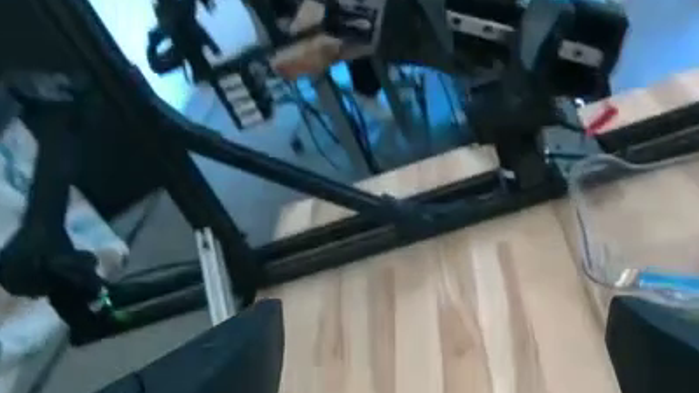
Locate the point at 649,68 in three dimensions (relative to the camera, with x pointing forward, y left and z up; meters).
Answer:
(2.484, -1.355, 0.580)

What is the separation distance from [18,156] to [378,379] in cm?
277.2

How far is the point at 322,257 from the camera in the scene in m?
0.70

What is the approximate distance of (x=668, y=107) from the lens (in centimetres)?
66.3

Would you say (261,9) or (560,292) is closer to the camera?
(560,292)

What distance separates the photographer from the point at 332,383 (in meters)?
0.54

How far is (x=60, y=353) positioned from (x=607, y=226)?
2.63 m

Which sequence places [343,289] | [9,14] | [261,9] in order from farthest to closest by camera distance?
[9,14], [261,9], [343,289]

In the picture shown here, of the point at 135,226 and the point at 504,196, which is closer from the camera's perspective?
the point at 504,196

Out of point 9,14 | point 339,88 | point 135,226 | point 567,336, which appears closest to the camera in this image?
point 567,336

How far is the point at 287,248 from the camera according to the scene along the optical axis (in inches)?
29.46

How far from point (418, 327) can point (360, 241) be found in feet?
0.55

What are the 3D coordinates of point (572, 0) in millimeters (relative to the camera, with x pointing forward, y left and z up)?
(333, -132, 116)

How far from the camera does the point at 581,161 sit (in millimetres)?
614

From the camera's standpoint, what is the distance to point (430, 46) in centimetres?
30.6

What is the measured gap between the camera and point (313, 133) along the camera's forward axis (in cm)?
189.0

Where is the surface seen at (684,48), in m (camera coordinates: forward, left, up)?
(2.503, -1.533, 0.684)

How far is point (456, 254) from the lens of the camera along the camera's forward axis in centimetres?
61.8

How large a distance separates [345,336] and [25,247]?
357mm

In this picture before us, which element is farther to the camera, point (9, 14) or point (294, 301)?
point (9, 14)

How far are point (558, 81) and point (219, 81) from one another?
157.5 cm

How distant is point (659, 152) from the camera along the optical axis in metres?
0.60

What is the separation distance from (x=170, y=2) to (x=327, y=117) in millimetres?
571
